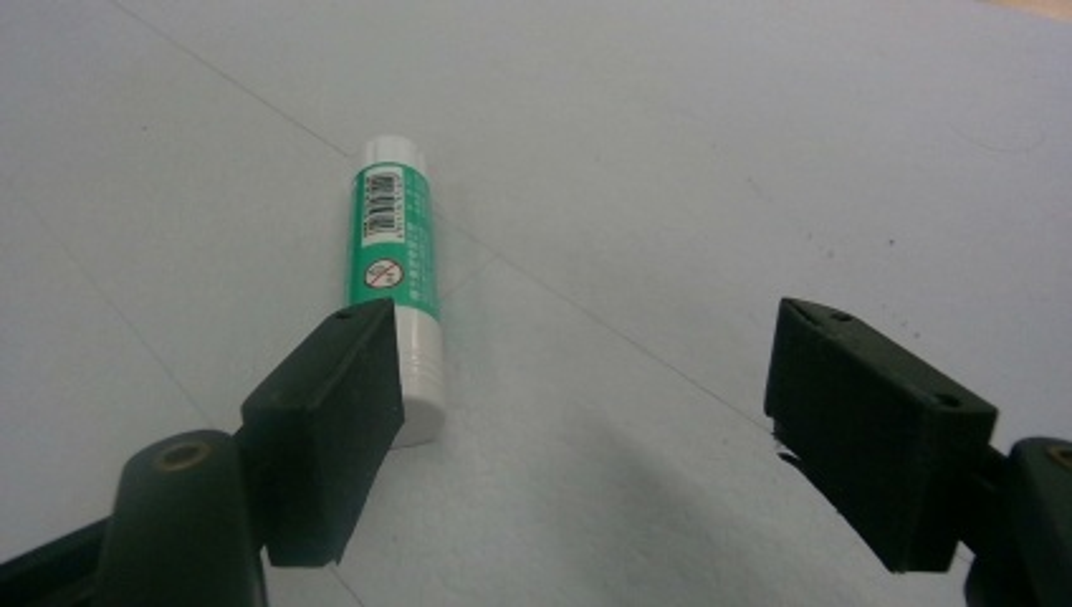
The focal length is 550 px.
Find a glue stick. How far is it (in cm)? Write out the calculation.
Pixel: (393, 246)
Opposite edges: (349, 295), (435, 288)
Span in pixels = √((435 − 349)² + (295 − 288)²) = 86 px
Physical span ≈ 2.1 cm
Distance from the camera = focal length × physical span ÷ span in pixels = 550 × 2.1 ÷ 86 = 13.4 cm
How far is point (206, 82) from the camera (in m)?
0.243
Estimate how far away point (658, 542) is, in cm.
12.2
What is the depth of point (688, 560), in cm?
12.0
